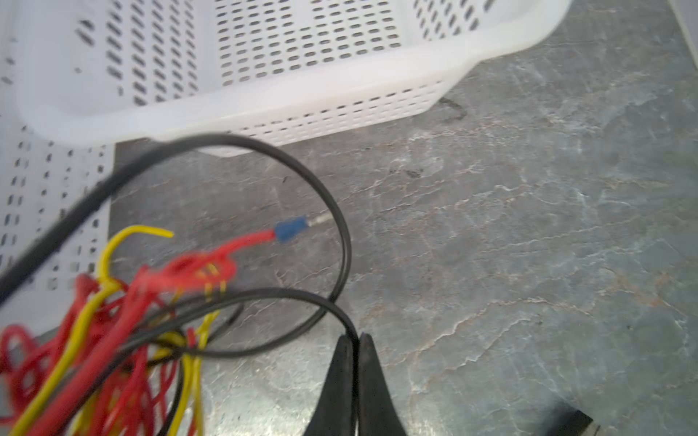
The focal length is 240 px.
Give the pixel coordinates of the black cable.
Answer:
[334, 205]

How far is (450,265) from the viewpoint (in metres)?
0.19

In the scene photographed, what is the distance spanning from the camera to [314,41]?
9.07 inches

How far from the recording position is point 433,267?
18.7 cm

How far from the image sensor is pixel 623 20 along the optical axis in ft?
0.76

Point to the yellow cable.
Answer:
[130, 229]

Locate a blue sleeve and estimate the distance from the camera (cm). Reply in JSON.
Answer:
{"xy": [290, 229], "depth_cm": 19.6}

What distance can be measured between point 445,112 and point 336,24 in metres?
0.13

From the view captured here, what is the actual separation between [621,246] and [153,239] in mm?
369

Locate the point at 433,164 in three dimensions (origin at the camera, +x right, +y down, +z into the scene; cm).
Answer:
(6.8, -3.5, 20.6)

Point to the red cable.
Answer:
(241,241)

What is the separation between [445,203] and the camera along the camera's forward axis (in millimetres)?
198

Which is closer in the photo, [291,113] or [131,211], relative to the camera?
[291,113]

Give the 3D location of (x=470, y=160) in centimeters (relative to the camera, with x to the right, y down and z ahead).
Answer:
(9.9, -3.9, 20.5)

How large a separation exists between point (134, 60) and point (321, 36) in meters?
0.15

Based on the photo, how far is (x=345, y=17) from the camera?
0.772 feet

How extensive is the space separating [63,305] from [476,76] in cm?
34.8

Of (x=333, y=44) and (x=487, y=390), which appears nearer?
(x=487, y=390)

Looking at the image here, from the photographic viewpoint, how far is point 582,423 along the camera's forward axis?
0.15 metres

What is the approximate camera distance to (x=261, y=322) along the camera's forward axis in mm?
184

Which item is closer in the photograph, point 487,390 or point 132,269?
point 487,390
